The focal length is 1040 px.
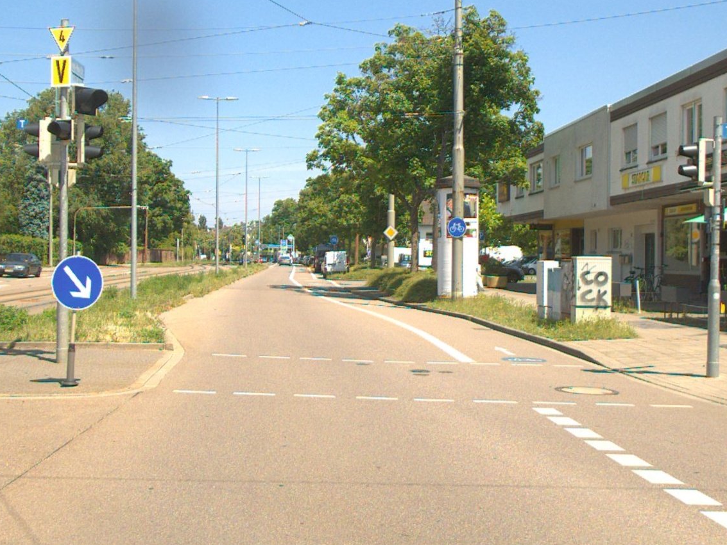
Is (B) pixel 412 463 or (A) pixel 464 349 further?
(A) pixel 464 349

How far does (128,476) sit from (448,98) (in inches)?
1310

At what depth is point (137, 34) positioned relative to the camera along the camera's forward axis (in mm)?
29391

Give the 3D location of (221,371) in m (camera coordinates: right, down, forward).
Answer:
(-1.95, 1.30, 14.26)

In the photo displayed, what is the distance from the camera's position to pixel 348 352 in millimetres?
17870

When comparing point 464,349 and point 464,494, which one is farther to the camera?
point 464,349

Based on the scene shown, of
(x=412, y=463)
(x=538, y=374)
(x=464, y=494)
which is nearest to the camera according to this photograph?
(x=464, y=494)

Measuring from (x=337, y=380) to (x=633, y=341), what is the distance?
300 inches

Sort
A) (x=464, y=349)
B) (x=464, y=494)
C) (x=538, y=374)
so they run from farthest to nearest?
1. (x=464, y=349)
2. (x=538, y=374)
3. (x=464, y=494)

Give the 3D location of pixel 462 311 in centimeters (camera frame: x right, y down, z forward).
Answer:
(294, 111, 3105)

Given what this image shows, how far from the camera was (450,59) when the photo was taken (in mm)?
37951

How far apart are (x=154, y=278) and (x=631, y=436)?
1235 inches

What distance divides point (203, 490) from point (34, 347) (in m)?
10.0

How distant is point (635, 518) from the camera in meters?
6.66

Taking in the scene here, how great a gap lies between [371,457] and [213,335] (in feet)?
39.9

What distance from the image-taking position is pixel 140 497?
6814 mm

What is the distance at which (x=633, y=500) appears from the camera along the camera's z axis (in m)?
7.09

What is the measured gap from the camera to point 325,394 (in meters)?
12.4

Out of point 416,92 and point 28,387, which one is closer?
point 28,387

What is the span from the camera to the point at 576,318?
2177 centimetres

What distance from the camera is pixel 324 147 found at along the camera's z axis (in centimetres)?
4771

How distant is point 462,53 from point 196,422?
101ft

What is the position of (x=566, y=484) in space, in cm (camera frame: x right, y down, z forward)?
(147, 146, 756)
